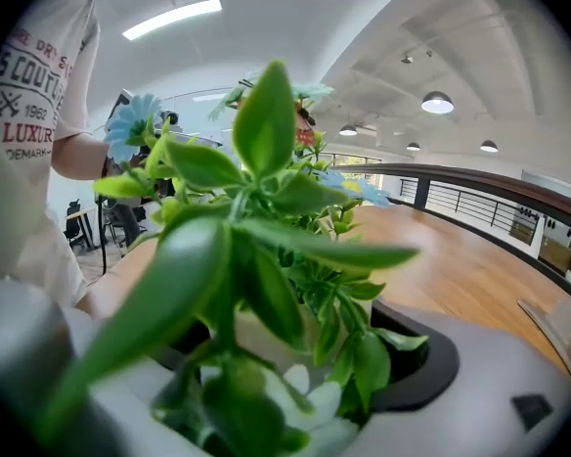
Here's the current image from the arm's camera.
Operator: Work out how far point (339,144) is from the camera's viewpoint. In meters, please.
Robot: 4.864 m
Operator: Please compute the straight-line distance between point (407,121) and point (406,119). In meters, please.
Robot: 0.095 m
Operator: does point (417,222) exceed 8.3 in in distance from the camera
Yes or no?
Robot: yes
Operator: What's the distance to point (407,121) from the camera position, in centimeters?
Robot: 342.6 cm
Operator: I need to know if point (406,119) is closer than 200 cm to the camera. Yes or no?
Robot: no
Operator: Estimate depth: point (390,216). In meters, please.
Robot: 0.449 m
